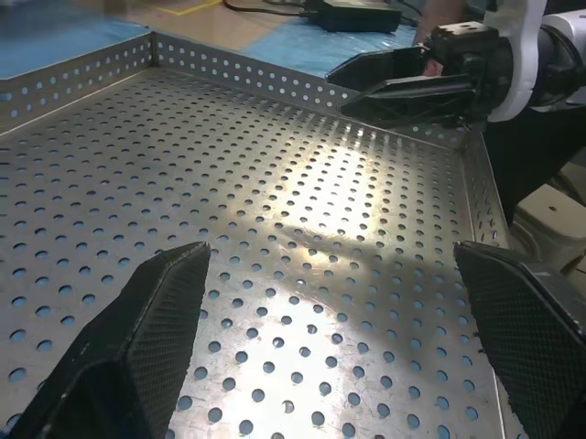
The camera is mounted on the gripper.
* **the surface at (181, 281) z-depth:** 8.4 centimeters.
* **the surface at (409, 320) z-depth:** 22.3 centimeters.
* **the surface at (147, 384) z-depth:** 6.5 centimeters.
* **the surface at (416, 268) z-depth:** 25.9 centimeters.
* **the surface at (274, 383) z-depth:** 18.1 centimeters.
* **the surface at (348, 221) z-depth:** 28.9 centimeters.
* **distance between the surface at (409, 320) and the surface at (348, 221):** 9.4 centimeters.
